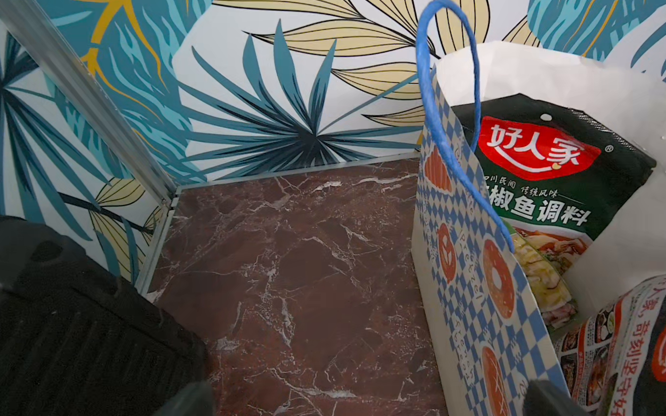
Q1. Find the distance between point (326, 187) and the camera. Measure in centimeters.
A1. 59.9 centimeters.

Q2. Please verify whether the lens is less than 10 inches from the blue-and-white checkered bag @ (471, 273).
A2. Yes.

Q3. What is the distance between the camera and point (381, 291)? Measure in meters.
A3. 0.461 meters.

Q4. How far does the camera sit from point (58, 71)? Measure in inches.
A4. 19.3 inches.

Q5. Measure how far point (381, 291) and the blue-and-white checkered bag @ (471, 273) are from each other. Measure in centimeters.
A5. 25.9 centimeters.

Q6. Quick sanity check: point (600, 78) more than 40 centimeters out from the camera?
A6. No.

